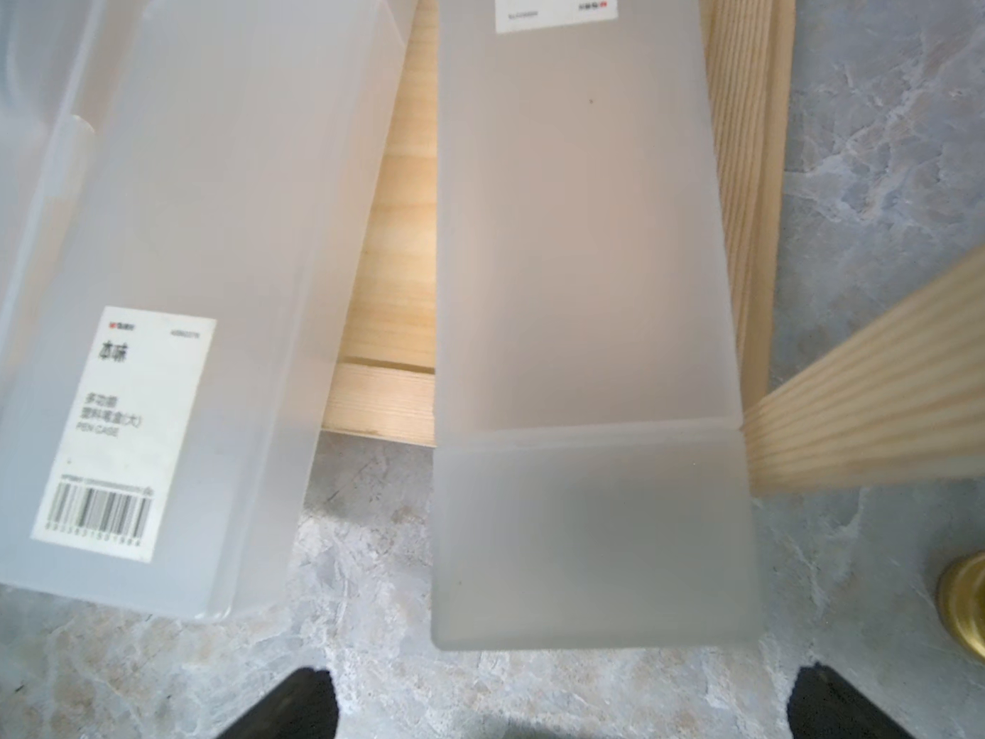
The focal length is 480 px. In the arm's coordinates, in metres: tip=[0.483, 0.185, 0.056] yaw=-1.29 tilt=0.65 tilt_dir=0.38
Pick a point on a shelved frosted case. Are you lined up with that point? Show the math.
Shelved frosted case: pixel (535, 193)
Spot straight below the gripper: (566, 631)
Error right in the picture ≈ -0.007 m
Error up in the picture ≈ 0.110 m
Picture right, in the arm's axes = (cos(yaw), sin(yaw)) = (cos(-1.29), sin(-1.29)) = (0.277, -0.961)
Picture up, in the arm's axes = (-sin(yaw), cos(yaw)) = (0.961, 0.277)
Move = error right × picture right + error up × picture up = -0.007 × (0.277, -0.961) + 0.110 × (0.961, 0.277) = (0.104, 0.037) m
New position = tip + move = (0.483, 0.185) + (0.104, 0.037) = (0.587, 0.222) m
Length of the move = √(0.104² + 0.037²) = 0.110 m
Lined up (within 0.02 m)? 0.110 ≥ 0.02, so no
